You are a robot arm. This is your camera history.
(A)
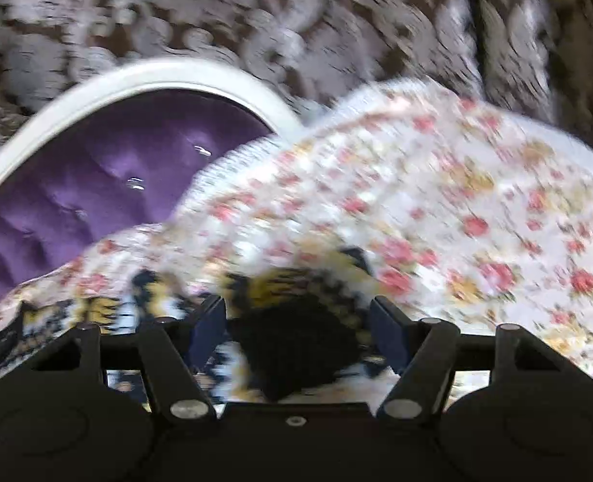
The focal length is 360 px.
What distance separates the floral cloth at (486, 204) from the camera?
260 millimeters.
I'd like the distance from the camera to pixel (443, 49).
388 millimeters.
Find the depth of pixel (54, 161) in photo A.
383 millimeters.
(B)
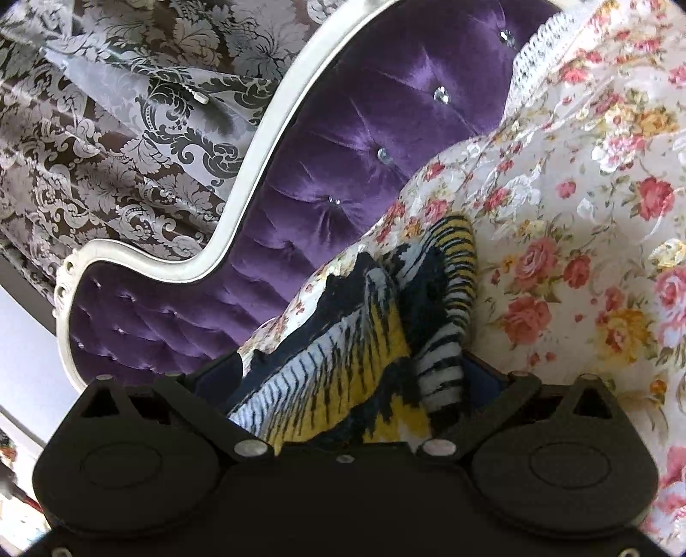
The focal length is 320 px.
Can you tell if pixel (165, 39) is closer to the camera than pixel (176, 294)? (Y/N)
Y.
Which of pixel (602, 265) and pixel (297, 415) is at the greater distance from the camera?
Pixel (297, 415).
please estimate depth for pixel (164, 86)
320 millimeters.
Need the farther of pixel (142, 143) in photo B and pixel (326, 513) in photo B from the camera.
Pixel (142, 143) in photo B.
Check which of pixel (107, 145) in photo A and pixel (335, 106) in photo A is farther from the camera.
Pixel (335, 106) in photo A.
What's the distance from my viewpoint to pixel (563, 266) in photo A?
194 millimeters.
